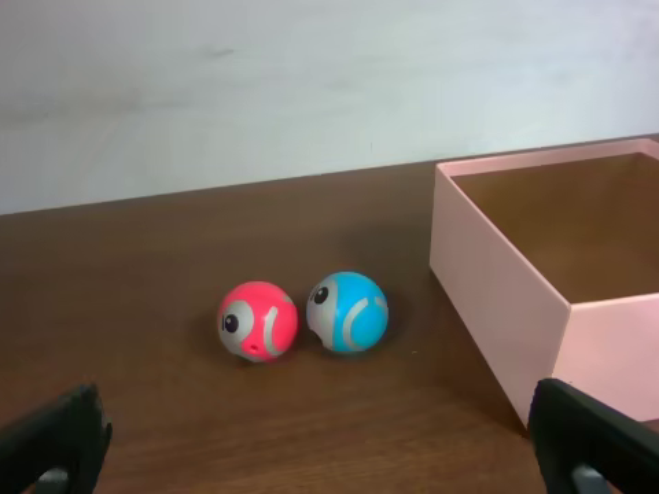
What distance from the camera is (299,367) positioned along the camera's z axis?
1.077ft

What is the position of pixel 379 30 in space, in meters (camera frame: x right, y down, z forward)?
(0.061, -0.264, 0.543)

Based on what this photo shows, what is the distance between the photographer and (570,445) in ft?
0.27

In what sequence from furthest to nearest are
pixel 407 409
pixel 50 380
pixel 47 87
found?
pixel 47 87
pixel 50 380
pixel 407 409

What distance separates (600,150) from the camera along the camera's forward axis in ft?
1.25

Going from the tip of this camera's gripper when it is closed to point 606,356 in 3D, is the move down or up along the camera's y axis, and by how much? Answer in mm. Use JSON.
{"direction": "down", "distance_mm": 23}

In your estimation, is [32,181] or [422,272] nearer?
[422,272]

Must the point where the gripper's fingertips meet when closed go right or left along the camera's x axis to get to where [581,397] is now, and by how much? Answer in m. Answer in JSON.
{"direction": "right", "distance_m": 0.048}

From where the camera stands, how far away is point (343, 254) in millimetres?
453

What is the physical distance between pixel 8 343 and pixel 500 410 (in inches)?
15.43

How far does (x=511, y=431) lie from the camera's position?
0.27 metres

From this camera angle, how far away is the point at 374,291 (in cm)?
31.2

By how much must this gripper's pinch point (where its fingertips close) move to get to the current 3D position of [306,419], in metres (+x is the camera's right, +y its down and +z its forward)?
(-0.013, 0.078, 0.194)

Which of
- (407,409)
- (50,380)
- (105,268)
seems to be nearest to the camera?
(407,409)

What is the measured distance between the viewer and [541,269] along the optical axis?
404 millimetres

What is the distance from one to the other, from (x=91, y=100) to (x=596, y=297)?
0.58 meters

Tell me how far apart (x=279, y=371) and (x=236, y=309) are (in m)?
0.06

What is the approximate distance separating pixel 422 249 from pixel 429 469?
235 mm

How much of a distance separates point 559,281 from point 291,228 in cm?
27.4

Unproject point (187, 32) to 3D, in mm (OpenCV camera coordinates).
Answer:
(-166, -251, 516)

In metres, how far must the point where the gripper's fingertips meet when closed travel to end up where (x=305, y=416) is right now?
0.21

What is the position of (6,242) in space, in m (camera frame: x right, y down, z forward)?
(-0.388, -0.006, 0.524)

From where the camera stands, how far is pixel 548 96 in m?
0.61

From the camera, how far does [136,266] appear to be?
46.0 cm

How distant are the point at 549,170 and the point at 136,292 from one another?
389 mm

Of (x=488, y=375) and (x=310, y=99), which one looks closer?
(x=488, y=375)

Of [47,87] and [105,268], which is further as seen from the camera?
[47,87]
